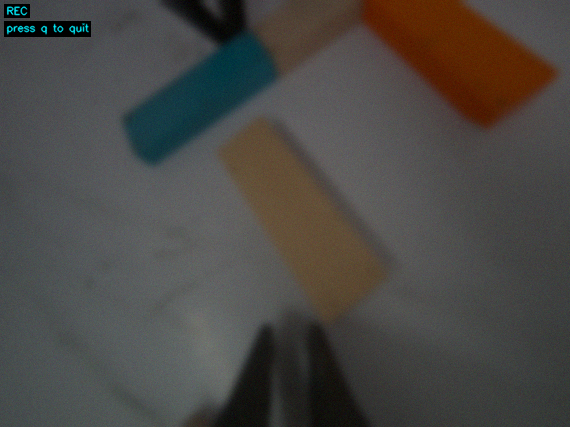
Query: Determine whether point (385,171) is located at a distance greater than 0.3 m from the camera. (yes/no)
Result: no
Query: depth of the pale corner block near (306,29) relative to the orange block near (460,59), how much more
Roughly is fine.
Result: 0.02 m
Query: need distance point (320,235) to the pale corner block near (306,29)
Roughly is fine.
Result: 0.10 m
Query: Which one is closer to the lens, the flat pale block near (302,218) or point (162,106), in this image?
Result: the flat pale block near (302,218)
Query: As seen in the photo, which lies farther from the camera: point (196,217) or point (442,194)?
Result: point (196,217)
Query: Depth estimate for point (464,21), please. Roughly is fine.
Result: 0.11 m
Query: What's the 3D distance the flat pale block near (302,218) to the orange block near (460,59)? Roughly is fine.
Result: 0.10 m
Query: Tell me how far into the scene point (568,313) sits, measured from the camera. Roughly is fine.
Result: 0.08 m
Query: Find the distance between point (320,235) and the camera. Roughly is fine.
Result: 0.10 m
